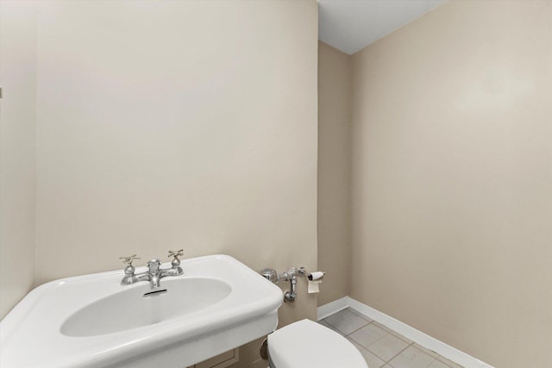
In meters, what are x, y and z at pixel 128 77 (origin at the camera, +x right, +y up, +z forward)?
(-0.64, 0.46, 1.02)

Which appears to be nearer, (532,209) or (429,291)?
(532,209)

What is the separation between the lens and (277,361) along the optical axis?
3.31 feet

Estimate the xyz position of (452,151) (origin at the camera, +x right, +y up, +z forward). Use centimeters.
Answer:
(119, 22, 158)

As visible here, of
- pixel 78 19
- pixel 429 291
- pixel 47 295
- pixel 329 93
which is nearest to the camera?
pixel 47 295

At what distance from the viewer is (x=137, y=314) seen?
86cm

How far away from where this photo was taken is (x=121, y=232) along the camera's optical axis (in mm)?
1004

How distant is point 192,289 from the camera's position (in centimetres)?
96

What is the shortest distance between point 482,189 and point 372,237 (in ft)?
2.88

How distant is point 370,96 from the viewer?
2.09 metres

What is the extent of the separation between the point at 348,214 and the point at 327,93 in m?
1.13

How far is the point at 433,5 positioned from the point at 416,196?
136 cm

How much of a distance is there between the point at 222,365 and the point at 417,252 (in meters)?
1.51

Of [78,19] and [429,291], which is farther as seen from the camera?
[429,291]

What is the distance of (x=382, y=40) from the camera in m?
2.01

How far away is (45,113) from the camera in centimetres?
88

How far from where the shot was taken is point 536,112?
4.14 feet

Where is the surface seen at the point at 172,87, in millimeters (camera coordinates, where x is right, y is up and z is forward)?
(-492, 457, 1113)

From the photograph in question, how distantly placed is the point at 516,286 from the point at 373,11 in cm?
197

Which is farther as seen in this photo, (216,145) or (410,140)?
(410,140)

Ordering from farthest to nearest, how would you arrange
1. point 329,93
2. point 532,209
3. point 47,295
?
point 329,93, point 532,209, point 47,295

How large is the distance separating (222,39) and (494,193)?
179cm

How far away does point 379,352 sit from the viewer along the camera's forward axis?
5.35 feet
